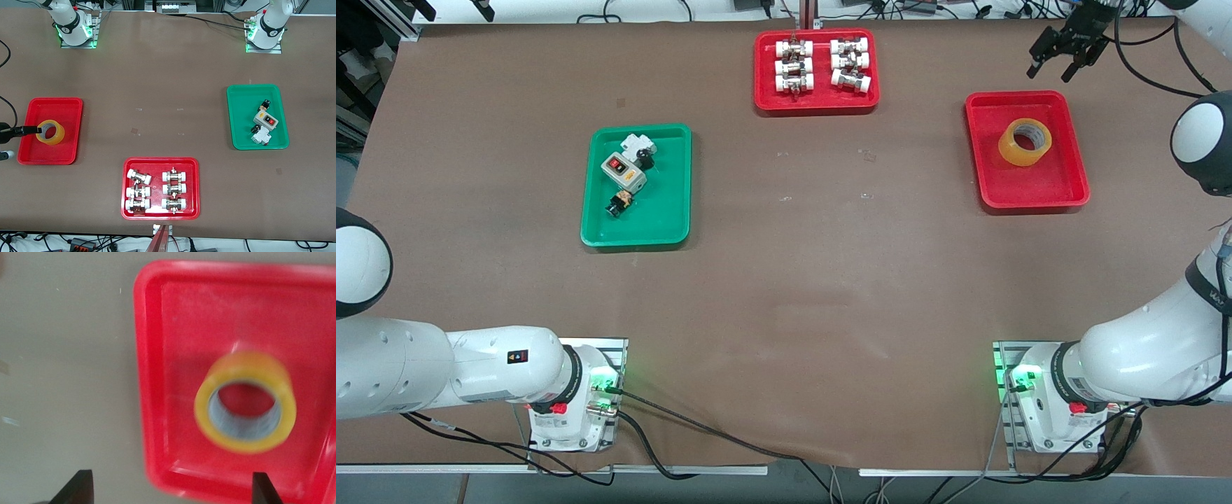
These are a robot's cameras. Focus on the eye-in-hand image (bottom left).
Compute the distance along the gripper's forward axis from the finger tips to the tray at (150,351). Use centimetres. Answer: About 17.3 centimetres.
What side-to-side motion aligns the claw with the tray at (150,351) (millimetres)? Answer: 39 millimetres to the left.
